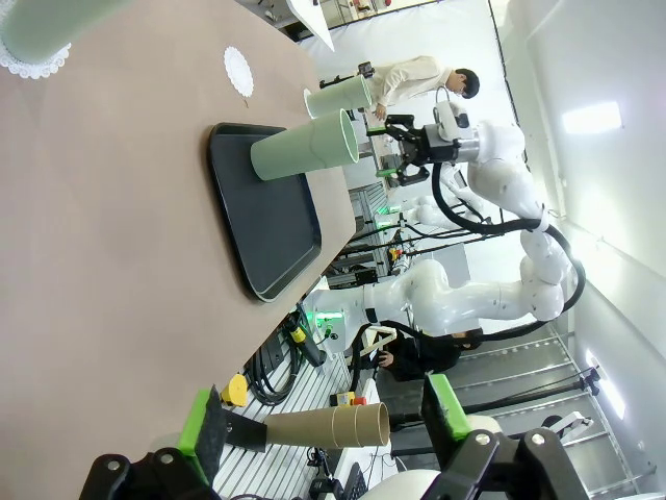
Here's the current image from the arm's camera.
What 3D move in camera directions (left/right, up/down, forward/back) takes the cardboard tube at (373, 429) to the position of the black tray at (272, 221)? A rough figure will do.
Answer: 174 mm to the left, 372 mm up, 17 mm back
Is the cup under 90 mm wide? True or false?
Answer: true
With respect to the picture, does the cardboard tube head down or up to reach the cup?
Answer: up
